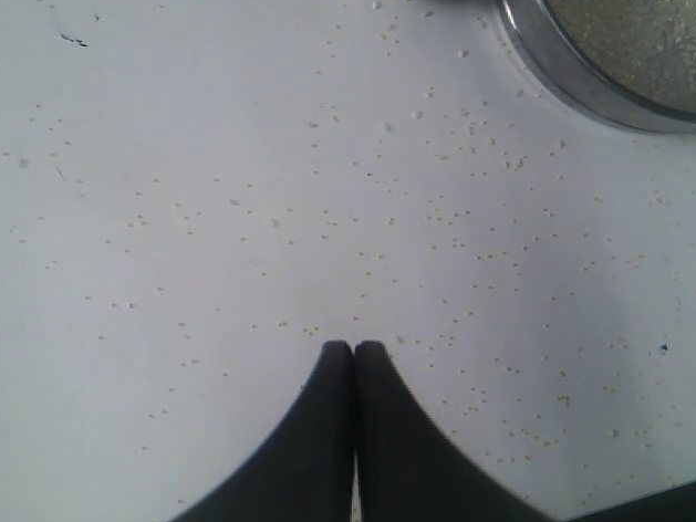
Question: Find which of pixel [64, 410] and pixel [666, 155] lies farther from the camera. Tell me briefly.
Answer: I'd go with pixel [666, 155].

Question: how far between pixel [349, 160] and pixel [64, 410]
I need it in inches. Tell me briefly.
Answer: Approximately 7.5 inches.

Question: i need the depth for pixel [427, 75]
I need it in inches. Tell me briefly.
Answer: Its depth is about 12.0 inches.

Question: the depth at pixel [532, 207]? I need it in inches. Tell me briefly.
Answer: The camera is 12.2 inches from pixel [532, 207].

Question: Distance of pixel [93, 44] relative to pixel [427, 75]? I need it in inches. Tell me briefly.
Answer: They're about 7.0 inches apart.

